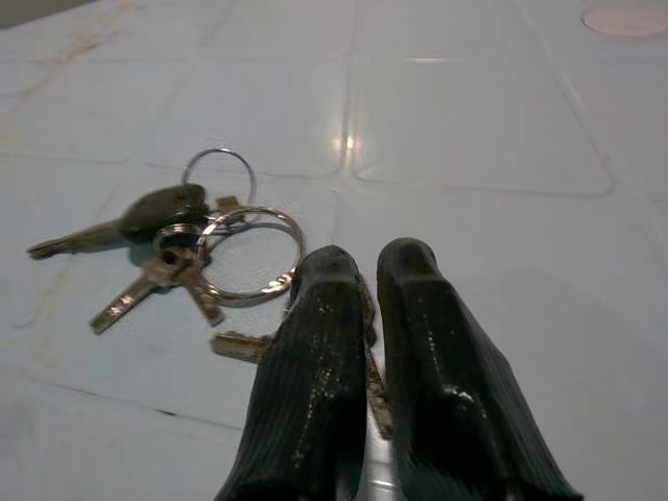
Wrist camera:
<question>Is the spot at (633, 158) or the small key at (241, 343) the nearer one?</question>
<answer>small key at (241, 343)</answer>
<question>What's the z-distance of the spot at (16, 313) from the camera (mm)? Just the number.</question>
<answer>145</answer>
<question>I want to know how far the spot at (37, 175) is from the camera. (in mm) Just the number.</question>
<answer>203</answer>
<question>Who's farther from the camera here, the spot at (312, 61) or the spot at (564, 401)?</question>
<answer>spot at (312, 61)</answer>
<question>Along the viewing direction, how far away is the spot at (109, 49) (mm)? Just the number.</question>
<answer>304</answer>
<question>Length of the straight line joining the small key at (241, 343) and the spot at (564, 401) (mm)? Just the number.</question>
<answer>89</answer>
